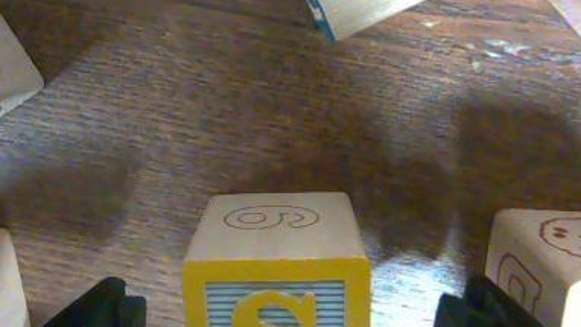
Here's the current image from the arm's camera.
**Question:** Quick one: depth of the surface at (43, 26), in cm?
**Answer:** Somewhere near 9.8 cm.

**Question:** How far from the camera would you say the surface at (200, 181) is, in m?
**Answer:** 0.108 m.

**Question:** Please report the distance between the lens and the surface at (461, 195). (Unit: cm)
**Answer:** Looks like 10.8 cm.

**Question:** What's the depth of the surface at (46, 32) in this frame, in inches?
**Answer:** Looks like 3.9 in.

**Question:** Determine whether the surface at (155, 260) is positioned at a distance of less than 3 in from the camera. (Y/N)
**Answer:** N

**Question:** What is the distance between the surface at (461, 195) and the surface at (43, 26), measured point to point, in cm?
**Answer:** About 9.5 cm.

